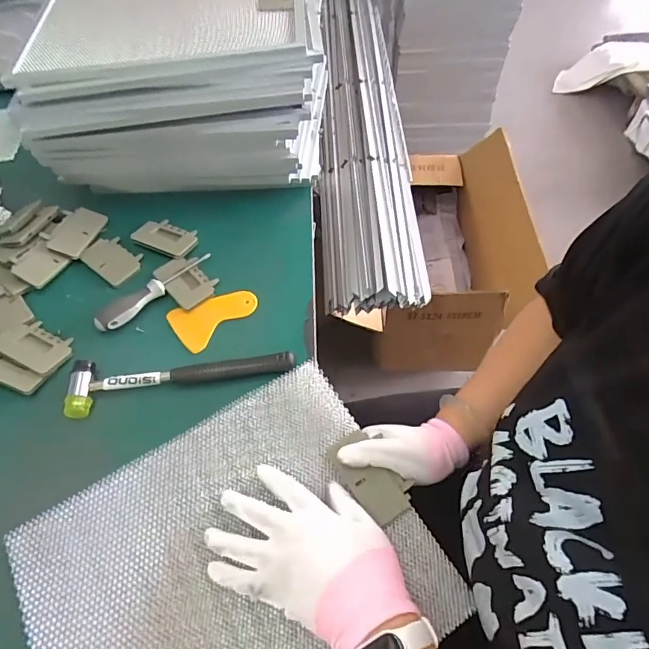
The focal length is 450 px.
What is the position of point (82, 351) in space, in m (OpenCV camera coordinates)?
(-0.283, 0.031, 0.522)

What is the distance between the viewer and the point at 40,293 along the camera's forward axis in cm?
56.7

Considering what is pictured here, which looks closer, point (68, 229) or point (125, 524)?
point (125, 524)

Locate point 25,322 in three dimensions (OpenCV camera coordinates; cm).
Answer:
(-36.2, -0.2, 54.1)

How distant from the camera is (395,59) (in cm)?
135.1

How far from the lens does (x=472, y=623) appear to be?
0.37 metres

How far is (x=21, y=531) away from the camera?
41.1 centimetres

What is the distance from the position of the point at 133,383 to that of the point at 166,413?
0.193ft

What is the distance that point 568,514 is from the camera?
27.7cm

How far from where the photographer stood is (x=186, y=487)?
1.420 feet

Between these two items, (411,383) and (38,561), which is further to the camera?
(411,383)

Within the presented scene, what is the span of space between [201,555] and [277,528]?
7.9cm

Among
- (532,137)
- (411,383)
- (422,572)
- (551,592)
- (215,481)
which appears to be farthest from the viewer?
(532,137)

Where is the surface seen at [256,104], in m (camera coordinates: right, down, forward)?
(-0.078, -0.251, 0.508)

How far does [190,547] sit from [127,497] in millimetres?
80

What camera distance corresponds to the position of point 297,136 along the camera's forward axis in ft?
1.76

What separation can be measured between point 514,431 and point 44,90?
586 millimetres

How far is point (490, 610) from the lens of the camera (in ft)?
1.05

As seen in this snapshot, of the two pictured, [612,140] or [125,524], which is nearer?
[125,524]

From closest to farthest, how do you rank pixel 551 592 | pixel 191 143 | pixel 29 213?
pixel 551 592
pixel 191 143
pixel 29 213

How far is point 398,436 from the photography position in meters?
0.44

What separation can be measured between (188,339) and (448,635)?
0.39 meters

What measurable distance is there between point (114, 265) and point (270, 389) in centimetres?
28.6
